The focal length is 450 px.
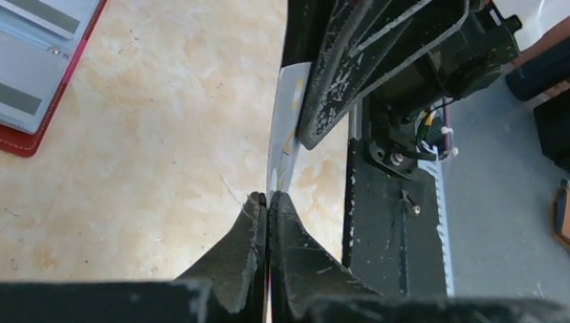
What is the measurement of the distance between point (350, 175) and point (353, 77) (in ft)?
0.87

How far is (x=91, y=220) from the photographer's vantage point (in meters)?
0.27

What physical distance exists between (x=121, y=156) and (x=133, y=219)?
0.04 meters

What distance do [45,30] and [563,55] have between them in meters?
0.72

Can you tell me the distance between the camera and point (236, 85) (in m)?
0.39

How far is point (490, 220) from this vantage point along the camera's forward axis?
1.752 feet

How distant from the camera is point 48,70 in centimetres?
27.5

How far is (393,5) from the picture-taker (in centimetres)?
15.4

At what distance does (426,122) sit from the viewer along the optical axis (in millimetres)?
526

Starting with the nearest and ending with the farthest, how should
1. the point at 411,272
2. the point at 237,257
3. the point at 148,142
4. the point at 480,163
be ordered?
1. the point at 237,257
2. the point at 148,142
3. the point at 411,272
4. the point at 480,163

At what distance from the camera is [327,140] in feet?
1.40

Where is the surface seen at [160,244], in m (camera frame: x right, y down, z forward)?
(-0.079, 0.052, 0.285)

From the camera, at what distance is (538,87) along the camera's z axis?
0.74 meters

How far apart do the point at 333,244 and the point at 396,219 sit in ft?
0.28

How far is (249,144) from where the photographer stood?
1.204 ft

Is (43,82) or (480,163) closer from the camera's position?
(43,82)

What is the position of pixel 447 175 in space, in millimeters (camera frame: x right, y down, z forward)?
(185, 16, 521)

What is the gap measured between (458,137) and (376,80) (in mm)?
446

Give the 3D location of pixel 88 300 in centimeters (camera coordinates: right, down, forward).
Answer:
(-1.4, 1.0, 3.2)

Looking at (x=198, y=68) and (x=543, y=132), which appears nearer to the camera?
(x=198, y=68)

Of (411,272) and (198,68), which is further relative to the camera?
(411,272)

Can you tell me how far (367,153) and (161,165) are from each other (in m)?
0.21

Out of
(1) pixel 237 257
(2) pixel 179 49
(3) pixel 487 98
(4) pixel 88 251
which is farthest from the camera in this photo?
(3) pixel 487 98
